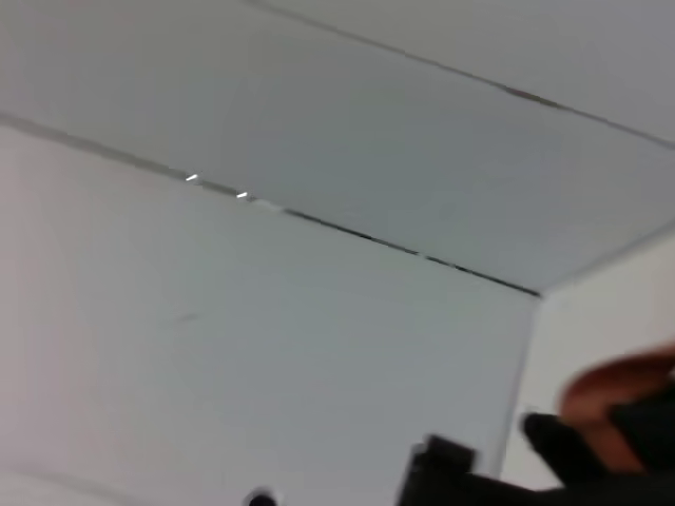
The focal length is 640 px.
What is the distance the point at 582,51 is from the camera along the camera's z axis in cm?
41.5

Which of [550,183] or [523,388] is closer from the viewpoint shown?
[550,183]

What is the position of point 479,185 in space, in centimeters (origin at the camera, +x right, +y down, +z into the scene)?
(13.2, -6.8, 62.4)

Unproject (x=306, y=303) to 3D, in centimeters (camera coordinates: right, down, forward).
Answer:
(-4.9, 6.3, 82.7)

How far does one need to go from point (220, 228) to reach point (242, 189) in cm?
6.1

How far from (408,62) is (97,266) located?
50.8 cm

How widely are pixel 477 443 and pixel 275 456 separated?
0.25m

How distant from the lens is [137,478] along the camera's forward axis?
2.463ft

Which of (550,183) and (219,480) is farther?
(219,480)

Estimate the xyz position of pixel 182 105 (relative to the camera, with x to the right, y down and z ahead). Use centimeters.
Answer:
(-16.1, -14.8, 64.0)

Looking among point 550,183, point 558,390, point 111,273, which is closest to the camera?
point 550,183

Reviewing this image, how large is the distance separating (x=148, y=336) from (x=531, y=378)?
475 mm

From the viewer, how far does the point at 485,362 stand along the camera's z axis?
842 mm

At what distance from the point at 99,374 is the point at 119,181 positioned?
24.6cm

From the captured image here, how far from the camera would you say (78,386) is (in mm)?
766

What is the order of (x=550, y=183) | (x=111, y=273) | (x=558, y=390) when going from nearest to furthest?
(x=550, y=183)
(x=558, y=390)
(x=111, y=273)

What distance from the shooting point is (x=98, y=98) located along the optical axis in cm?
67.6

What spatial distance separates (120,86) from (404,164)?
0.956 feet

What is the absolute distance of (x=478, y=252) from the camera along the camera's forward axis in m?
0.79

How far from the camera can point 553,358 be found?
751 mm

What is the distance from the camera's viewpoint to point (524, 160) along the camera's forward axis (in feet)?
1.84

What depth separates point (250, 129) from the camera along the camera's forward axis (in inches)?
25.46
